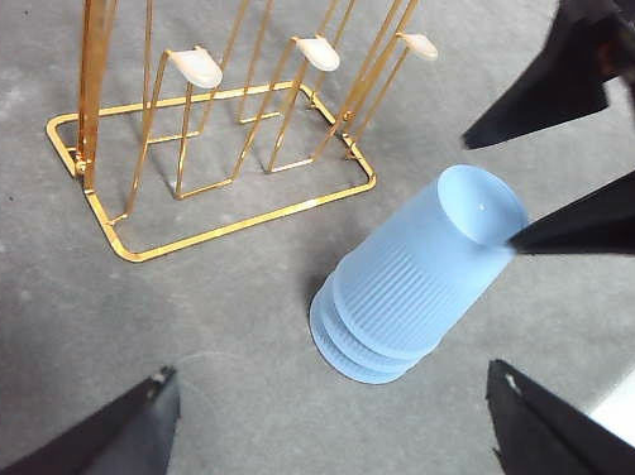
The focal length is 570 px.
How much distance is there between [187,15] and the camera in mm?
539

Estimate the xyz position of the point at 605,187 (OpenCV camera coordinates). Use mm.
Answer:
(114, -20, 225)

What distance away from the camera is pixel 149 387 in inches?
4.35

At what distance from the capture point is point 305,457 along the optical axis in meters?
0.34

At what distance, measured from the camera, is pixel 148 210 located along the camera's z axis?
401mm

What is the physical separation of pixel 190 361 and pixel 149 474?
0.25m

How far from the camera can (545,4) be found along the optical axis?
862 millimetres

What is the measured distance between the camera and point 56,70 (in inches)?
17.48

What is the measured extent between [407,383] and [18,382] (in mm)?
239

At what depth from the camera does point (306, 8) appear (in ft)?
2.04

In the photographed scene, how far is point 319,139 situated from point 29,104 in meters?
0.23

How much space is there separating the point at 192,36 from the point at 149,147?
0.486ft

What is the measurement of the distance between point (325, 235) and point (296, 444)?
16.3 cm

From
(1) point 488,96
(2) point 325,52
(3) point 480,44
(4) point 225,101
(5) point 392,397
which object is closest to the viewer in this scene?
(2) point 325,52

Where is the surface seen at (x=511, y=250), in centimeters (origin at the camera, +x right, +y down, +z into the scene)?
(9.3, 0.6, 27.2)

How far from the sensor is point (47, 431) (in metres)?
0.30

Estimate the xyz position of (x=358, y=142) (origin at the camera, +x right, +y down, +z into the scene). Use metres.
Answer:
(0.038, -0.088, 0.525)

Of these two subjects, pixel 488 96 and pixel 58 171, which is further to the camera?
pixel 488 96

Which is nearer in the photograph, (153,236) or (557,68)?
(557,68)

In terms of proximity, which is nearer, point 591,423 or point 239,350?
point 591,423

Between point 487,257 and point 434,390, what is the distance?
0.16m

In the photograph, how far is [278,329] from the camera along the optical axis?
0.39 m

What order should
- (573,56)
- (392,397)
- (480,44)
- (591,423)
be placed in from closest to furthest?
(591,423) → (573,56) → (392,397) → (480,44)
